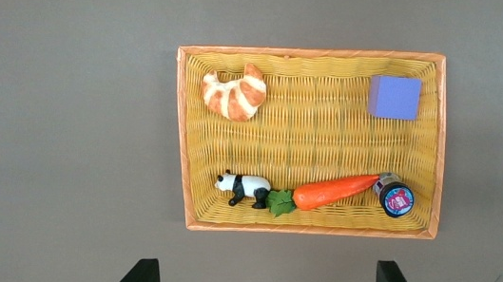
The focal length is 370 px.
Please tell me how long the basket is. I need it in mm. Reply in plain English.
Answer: 399 mm, roughly.
